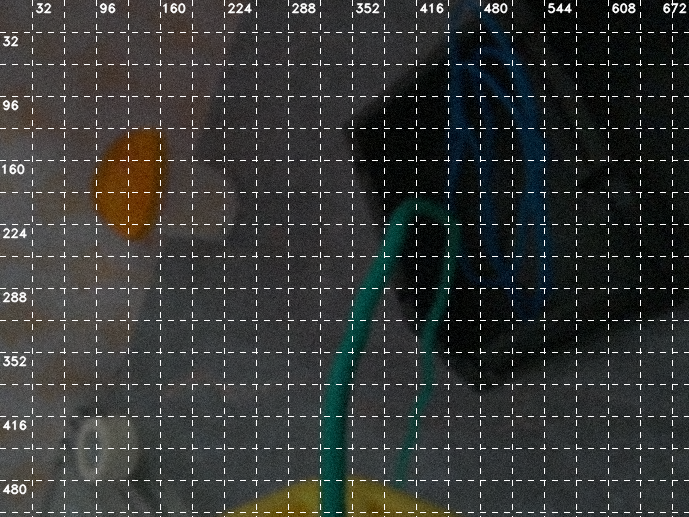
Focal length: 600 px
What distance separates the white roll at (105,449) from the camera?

60.4cm

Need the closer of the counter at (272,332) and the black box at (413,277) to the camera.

The black box

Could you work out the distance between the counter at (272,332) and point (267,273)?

5.3cm

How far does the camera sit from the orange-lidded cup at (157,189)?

50.0cm

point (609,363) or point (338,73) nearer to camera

Point (609,363)

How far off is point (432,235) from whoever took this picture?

38.7cm

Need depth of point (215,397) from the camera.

55.7cm

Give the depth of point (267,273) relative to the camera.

53.5cm

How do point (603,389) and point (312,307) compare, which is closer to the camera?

Point (603,389)

